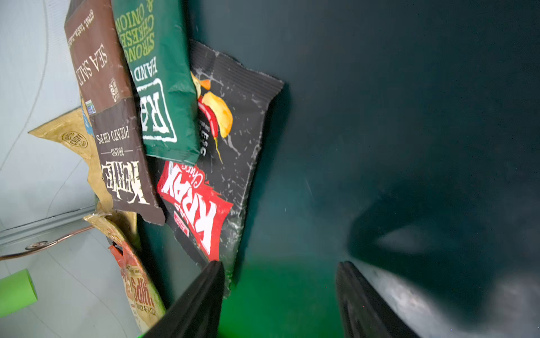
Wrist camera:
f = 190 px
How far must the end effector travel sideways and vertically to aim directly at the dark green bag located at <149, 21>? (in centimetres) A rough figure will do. You'd go 11 cm left and 12 cm up.
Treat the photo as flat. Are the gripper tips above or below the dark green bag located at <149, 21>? In the photo, the gripper tips are below the dark green bag located at <149, 21>.
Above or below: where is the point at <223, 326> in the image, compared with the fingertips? In the image, the point at <223, 326> is below the fingertips.
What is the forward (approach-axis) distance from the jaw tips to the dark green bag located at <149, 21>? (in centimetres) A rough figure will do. Around 13 cm forward.
